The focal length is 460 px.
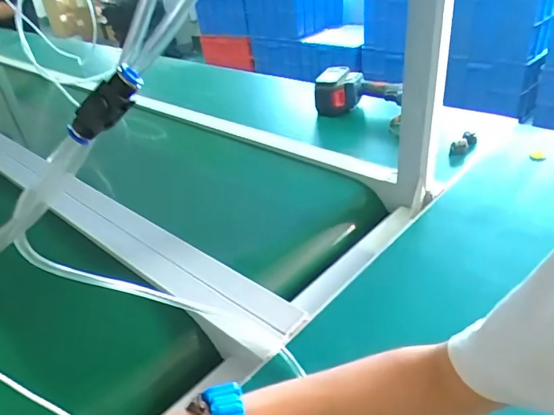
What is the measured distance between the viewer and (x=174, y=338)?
0.590 m

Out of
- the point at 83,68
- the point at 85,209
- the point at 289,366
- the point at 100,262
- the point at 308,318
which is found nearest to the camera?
the point at 289,366

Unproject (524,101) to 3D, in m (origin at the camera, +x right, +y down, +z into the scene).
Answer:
(1.263, -0.541, 2.397)

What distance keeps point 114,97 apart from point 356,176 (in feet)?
2.039

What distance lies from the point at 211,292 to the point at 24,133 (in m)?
2.117

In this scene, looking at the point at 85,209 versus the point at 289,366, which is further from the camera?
the point at 85,209

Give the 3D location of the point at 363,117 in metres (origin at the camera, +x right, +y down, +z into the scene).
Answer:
(0.192, -0.201, 1.035)

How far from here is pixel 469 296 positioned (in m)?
0.586

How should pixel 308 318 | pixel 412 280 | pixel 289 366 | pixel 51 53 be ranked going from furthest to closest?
pixel 51 53, pixel 412 280, pixel 308 318, pixel 289 366

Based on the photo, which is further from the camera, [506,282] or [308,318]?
[506,282]

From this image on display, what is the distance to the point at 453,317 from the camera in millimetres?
571

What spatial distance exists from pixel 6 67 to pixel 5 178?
4.260 ft

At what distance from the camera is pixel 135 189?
0.984 m

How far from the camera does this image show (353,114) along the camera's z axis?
1040mm

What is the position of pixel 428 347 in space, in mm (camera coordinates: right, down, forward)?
(127, 117, 391)

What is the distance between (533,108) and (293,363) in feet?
8.047

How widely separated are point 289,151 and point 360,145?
0.456 feet

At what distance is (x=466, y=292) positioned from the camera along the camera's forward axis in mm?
589

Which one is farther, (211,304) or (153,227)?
(153,227)

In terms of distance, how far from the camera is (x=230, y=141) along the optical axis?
974 millimetres

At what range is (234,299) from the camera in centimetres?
56.7

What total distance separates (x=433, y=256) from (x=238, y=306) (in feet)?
0.884

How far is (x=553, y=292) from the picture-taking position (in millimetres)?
290
